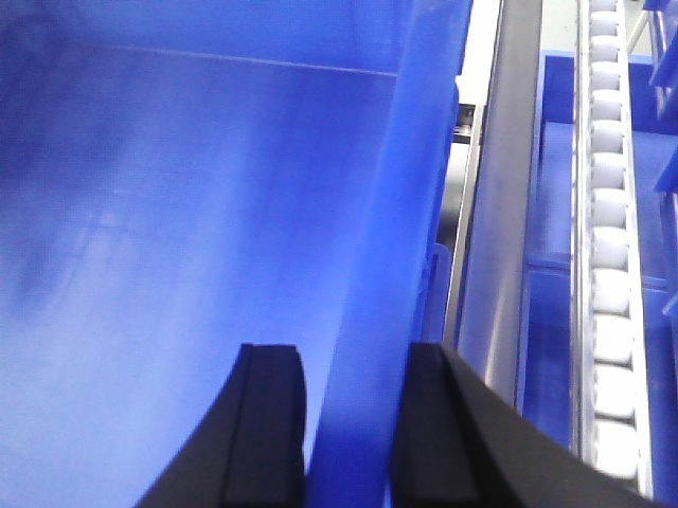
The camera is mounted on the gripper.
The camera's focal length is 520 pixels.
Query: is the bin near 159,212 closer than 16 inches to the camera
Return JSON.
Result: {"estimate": true}
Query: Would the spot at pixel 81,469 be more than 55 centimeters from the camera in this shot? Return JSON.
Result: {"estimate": false}
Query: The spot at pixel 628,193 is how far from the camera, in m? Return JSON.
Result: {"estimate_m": 0.400}
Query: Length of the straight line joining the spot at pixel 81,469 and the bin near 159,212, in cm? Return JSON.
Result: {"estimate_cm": 14.2}
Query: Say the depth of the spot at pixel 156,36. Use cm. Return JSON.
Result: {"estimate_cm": 36.8}
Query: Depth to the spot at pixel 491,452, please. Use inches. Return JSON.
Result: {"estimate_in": 3.0}
